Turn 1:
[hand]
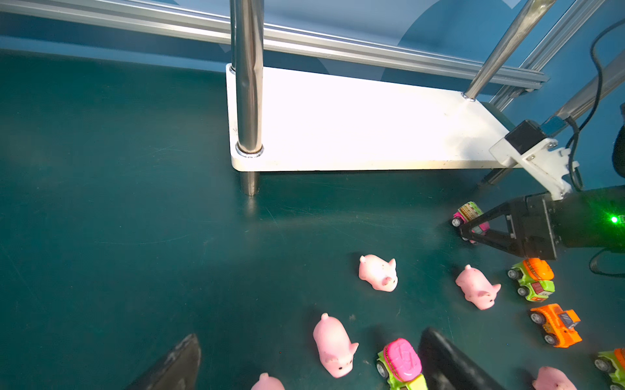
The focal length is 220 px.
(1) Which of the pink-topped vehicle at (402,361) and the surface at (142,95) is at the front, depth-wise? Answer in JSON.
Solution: {"result": "pink-topped vehicle at (402,361)"}
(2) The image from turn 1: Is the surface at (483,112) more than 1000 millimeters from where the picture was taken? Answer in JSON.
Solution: {"result": false}
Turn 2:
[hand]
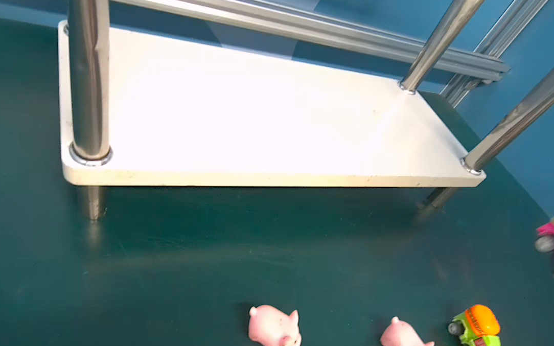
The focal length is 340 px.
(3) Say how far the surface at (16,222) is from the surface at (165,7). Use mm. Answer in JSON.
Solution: {"result_mm": 296}
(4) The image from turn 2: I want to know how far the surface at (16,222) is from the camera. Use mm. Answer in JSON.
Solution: {"result_mm": 254}
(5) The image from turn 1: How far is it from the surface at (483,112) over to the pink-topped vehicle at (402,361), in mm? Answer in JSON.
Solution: {"result_mm": 467}
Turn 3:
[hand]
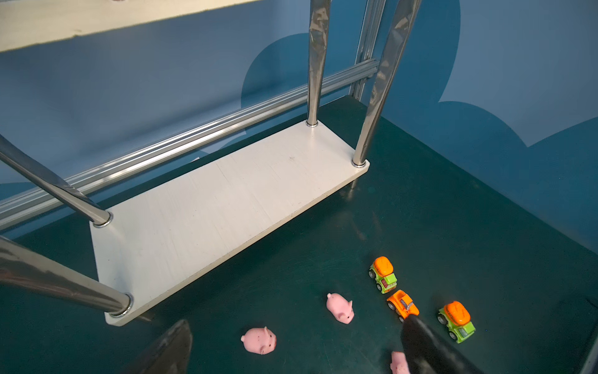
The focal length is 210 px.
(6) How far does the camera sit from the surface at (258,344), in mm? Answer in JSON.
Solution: {"result_mm": 280}
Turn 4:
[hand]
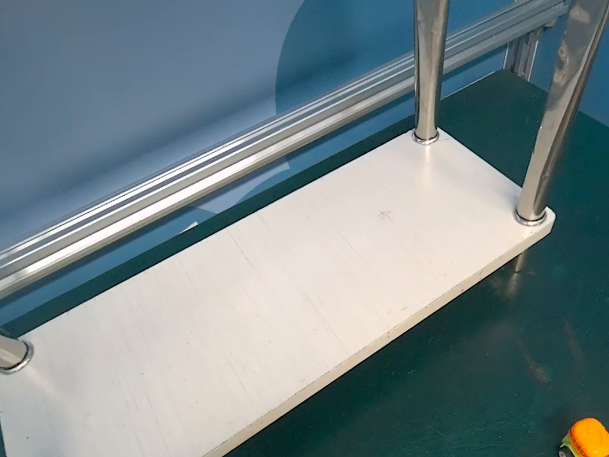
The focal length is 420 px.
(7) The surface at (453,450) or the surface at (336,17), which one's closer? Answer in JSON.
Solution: {"result": "surface at (453,450)"}
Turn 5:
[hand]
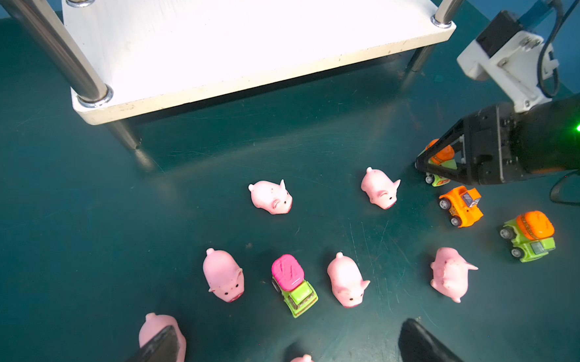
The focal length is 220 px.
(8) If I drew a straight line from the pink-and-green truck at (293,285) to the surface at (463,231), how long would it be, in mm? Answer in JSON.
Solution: {"result_mm": 229}
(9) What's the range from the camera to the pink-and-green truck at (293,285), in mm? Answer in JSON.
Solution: {"result_mm": 190}
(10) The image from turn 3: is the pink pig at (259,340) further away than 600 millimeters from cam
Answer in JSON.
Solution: {"result": false}
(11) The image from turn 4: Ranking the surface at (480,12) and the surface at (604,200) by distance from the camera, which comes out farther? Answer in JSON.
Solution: {"result": "surface at (480,12)"}
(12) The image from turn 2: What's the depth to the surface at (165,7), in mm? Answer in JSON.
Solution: {"result_mm": 440}
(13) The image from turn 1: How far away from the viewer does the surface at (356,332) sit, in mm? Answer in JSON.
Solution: {"result_mm": 227}
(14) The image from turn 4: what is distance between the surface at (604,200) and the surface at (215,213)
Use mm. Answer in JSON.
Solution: {"result_mm": 465}
